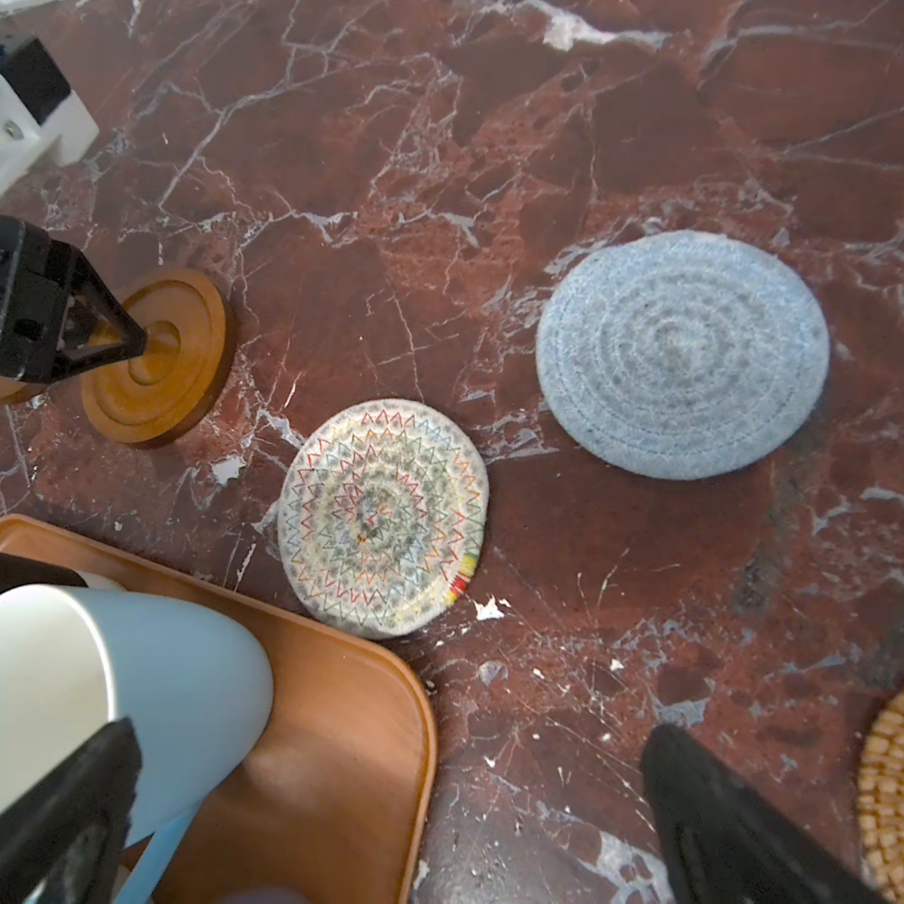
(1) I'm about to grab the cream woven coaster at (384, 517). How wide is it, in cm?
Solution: 10.3 cm
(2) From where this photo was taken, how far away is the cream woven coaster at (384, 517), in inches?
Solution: 9.4 in
